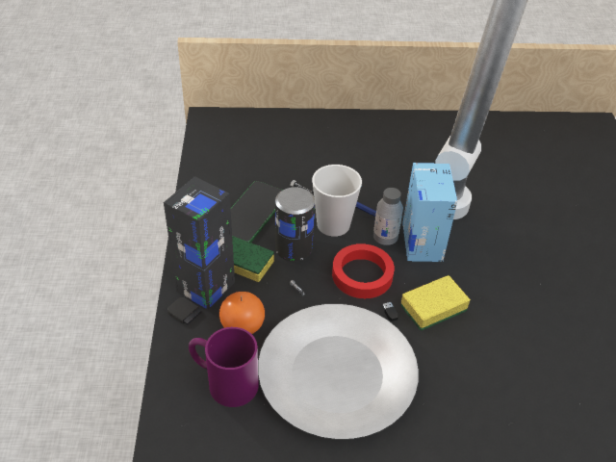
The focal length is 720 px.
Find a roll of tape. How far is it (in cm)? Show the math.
Pixel: (360, 287)
Endpoints: (333, 267), (392, 275)
Size in the image = √((392 − 333)² + (275 − 267)²) = 60 px
Actual size ≈ 10.1 cm
Distance = focal length × actual size ÷ size in the image = 720 × 10.1 ÷ 60 = 121.2 cm
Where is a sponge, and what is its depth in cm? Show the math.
Pixel: (434, 302)
Endpoints: (407, 314), (461, 290)
Size in the image = √((461 − 407)² + (314 − 290)²) = 59 px
Actual size ≈ 9.9 cm
Distance = focal length × actual size ÷ size in the image = 720 × 9.9 ÷ 59 = 120.8 cm
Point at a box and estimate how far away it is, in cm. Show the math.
Pixel: (200, 241)
Endpoints: (169, 244), (231, 240)
Size in the image = √((231 − 169)² + (244 − 240)²) = 62 px
Actual size ≈ 9.7 cm
Distance = focal length × actual size ÷ size in the image = 720 × 9.7 ÷ 62 = 112.6 cm
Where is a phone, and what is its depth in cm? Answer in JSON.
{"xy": [253, 210], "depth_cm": 134.6}
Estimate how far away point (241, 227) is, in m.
1.313
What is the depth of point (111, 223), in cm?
253.5
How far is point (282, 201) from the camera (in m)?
1.198
